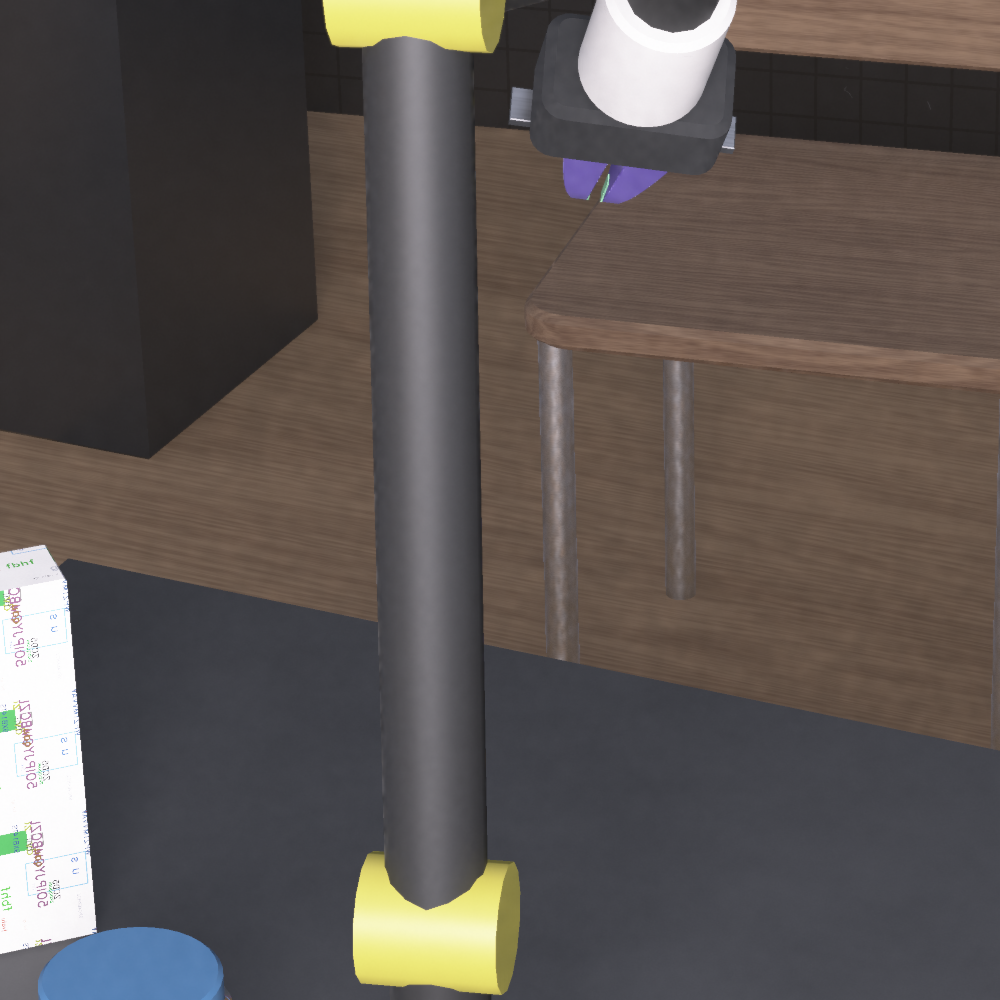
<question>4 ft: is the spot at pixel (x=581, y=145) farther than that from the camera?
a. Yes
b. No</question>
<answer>a.</answer>
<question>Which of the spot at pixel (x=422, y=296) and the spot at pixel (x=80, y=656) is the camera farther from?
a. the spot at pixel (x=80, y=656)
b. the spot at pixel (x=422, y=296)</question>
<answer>a.</answer>
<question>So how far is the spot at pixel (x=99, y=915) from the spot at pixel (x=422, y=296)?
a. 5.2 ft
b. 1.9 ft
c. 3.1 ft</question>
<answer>b.</answer>
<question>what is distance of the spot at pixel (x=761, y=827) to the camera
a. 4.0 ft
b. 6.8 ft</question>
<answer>b.</answer>
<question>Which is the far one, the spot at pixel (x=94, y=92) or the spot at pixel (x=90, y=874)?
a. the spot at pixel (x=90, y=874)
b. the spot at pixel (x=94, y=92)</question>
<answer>b.</answer>
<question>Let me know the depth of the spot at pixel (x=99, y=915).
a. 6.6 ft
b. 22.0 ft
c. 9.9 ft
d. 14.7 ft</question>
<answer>a.</answer>
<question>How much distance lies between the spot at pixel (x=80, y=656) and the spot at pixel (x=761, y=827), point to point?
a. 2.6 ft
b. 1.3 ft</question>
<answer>b.</answer>
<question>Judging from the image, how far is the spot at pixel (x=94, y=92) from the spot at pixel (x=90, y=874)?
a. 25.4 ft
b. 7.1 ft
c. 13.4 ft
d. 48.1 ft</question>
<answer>b.</answer>
